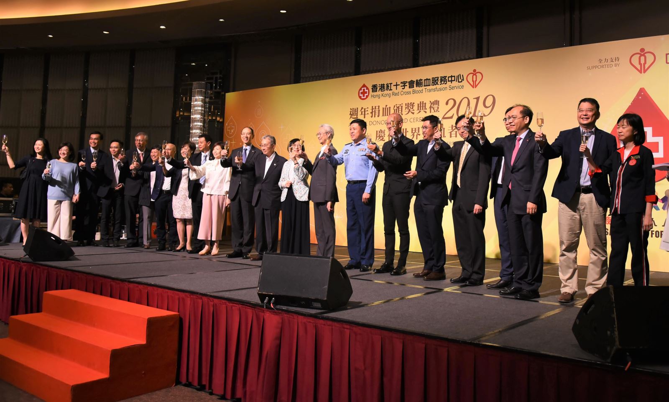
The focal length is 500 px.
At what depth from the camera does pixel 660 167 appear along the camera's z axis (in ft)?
10.9

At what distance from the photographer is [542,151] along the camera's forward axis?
3.35m

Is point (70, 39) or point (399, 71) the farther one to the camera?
point (70, 39)

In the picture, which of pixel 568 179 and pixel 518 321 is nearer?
pixel 518 321

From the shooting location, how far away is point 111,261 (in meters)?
4.84

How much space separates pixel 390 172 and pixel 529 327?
2305 mm

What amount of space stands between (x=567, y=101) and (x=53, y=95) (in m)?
10.0

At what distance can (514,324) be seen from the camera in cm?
257

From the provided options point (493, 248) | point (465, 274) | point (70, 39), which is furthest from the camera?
point (70, 39)

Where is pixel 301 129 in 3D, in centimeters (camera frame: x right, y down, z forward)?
(-57, -124, 856)

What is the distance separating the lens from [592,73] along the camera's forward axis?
5.94m

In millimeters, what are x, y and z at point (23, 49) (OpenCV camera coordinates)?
(-6619, -3209, 10547)

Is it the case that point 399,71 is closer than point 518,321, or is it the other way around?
point 518,321

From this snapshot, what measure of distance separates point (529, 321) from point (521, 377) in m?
0.68

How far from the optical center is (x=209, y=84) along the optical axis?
32.3 feet

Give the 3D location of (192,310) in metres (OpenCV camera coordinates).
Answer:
(-0.91, 0.70, 3.16)

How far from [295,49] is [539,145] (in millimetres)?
6707

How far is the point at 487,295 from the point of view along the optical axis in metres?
3.49

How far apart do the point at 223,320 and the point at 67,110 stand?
372 inches

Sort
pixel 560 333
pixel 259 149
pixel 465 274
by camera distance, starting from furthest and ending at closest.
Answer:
pixel 259 149 → pixel 465 274 → pixel 560 333

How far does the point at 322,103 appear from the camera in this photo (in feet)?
27.2

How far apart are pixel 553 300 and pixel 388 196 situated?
5.70 ft

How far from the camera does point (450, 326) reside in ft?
8.17
